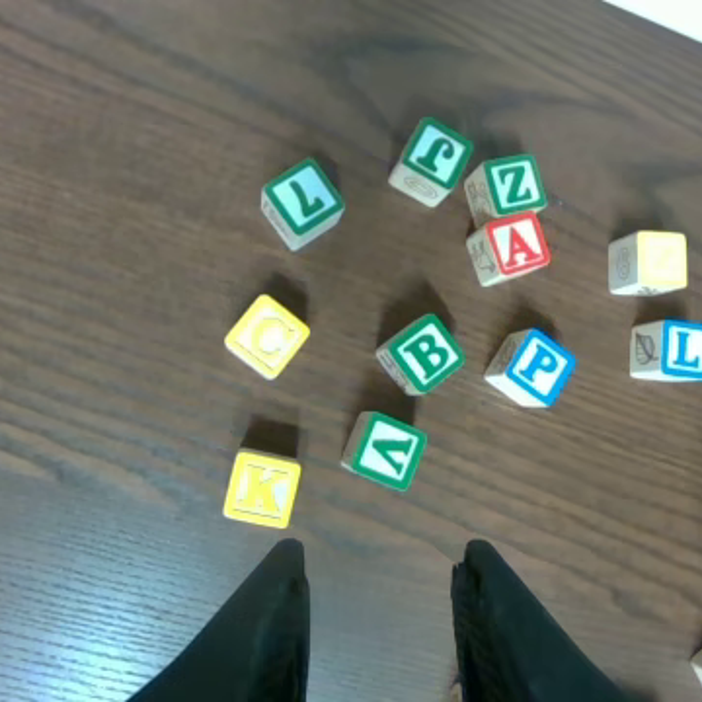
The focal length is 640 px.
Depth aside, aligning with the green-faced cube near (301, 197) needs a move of four centimetres left and zero centimetres up.
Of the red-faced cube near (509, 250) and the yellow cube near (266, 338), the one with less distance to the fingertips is the yellow cube.
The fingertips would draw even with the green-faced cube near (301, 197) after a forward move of twenty-four centimetres.
